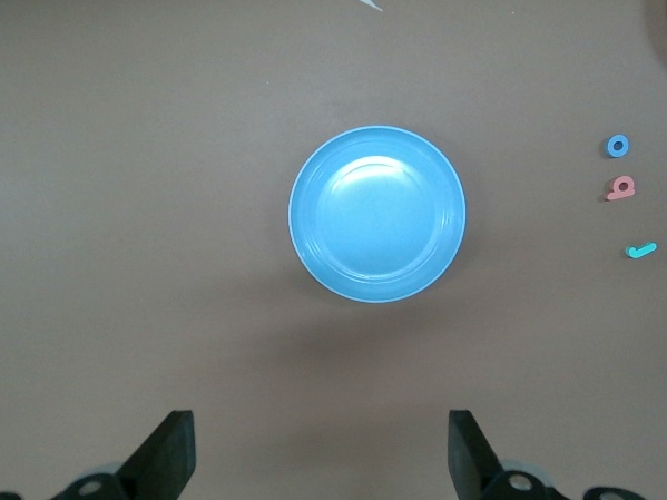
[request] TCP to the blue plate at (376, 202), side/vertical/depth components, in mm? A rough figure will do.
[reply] right: 41, up: 95 and forward: 341
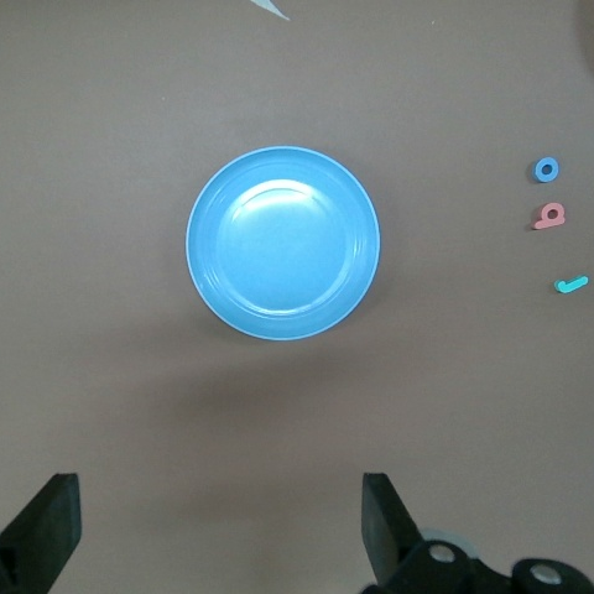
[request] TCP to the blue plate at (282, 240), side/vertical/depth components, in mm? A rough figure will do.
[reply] right: 41, up: 97 and forward: 351
